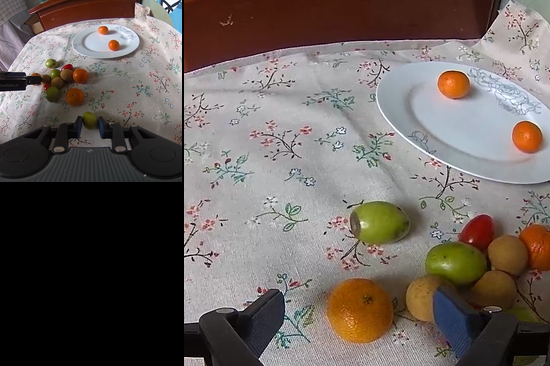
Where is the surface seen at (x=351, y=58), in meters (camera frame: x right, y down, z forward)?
(-0.017, -0.144, 0.366)

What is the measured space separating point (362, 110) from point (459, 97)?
0.353 feet

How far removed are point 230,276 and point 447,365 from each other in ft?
0.443

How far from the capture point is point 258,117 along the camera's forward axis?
11.69 inches

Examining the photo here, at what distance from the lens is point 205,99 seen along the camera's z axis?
31.3cm

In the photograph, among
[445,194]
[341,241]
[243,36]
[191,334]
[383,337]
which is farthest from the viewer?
[243,36]

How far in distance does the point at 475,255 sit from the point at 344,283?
0.078 metres

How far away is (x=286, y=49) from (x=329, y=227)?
0.247 meters

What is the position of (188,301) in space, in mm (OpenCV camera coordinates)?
(-105, 68, 167)

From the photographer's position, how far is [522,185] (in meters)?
0.260

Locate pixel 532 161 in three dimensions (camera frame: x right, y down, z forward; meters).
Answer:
(0.151, -0.022, 0.277)

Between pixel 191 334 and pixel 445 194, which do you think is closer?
pixel 191 334

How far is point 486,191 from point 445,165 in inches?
1.67

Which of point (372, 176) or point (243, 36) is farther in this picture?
point (243, 36)

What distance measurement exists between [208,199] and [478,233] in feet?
0.620

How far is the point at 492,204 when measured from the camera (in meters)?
0.242

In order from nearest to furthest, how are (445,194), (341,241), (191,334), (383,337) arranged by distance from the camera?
(191,334)
(383,337)
(341,241)
(445,194)

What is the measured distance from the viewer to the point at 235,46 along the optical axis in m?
0.335

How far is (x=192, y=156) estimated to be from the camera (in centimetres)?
25.6

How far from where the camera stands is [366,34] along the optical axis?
395 millimetres

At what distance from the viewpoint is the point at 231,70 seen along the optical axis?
0.345 meters

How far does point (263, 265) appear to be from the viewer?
7.51 inches

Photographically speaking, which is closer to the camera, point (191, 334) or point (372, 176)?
point (191, 334)
